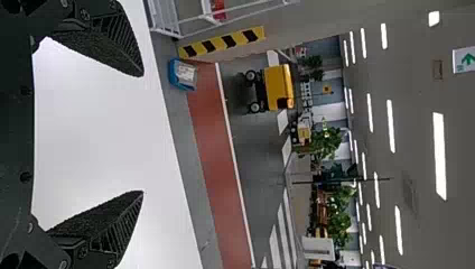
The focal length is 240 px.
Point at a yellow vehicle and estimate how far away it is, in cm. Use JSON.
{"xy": [272, 83], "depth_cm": 398.8}
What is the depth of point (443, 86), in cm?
315.0
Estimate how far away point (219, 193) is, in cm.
268.8
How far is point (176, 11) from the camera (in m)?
2.09
